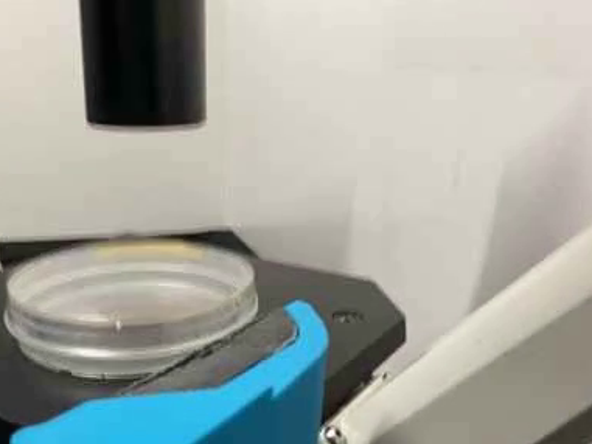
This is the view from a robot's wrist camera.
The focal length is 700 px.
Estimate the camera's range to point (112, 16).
229 mm

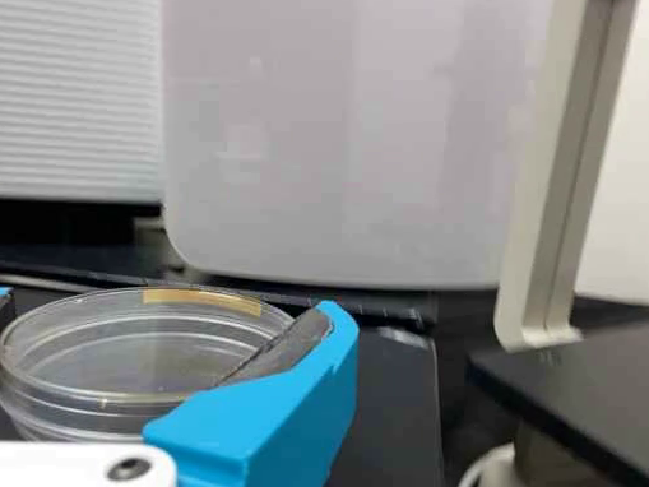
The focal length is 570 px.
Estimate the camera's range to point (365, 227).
411 mm

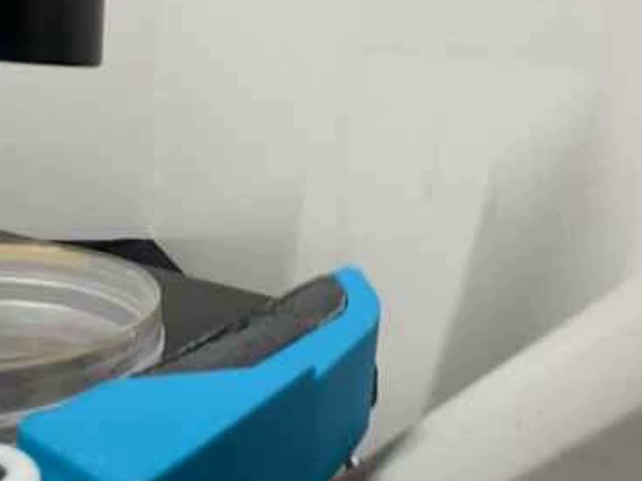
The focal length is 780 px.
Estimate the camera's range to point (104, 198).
895 mm

